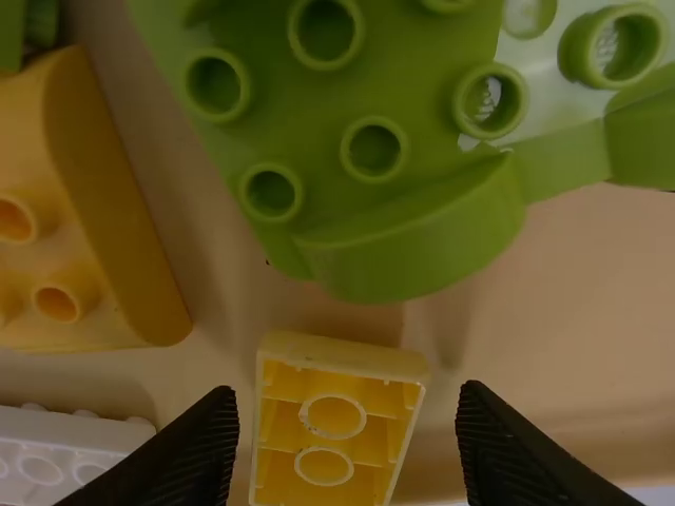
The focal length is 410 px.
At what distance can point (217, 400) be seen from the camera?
0.082 metres

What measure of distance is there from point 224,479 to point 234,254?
4.8 centimetres

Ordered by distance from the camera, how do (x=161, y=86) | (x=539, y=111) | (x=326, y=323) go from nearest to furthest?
(x=539, y=111) → (x=161, y=86) → (x=326, y=323)

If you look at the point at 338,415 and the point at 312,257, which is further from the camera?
the point at 338,415

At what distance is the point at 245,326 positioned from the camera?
0.102 m

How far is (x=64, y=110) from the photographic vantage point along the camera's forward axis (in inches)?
2.67

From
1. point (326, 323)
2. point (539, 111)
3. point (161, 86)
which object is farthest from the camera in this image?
point (326, 323)

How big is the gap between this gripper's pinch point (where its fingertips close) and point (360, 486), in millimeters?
19

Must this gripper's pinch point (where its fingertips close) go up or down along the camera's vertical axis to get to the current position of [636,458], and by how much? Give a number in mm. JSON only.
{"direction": "down", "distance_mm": 18}

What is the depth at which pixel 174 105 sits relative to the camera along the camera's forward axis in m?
0.078

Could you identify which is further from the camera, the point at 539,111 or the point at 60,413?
the point at 60,413

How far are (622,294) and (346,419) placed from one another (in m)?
0.066

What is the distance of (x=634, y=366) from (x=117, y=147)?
125mm

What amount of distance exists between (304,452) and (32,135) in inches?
3.01

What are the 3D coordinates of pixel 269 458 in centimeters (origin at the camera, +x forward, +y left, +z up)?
(9.4, 1.8, -4.6)

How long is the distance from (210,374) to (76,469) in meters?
0.047

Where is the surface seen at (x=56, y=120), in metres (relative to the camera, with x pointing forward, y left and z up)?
(0.066, 0.047, 0.022)

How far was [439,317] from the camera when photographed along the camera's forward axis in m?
0.096

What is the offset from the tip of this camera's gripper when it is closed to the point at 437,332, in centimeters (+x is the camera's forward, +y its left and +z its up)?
(0.4, -2.1, 1.6)

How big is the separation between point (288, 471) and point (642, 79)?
0.326 feet

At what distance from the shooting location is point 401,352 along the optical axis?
8.2 centimetres

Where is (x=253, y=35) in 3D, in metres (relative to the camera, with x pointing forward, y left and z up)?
(0.052, 0.012, 0.028)

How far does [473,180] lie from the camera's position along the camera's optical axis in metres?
0.054

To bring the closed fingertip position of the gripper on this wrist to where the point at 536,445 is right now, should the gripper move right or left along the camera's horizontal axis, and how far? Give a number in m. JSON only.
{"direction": "right", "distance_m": 0.029}

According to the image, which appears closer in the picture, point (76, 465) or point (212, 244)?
point (212, 244)

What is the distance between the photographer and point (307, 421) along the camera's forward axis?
83mm

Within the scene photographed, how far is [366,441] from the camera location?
90 millimetres
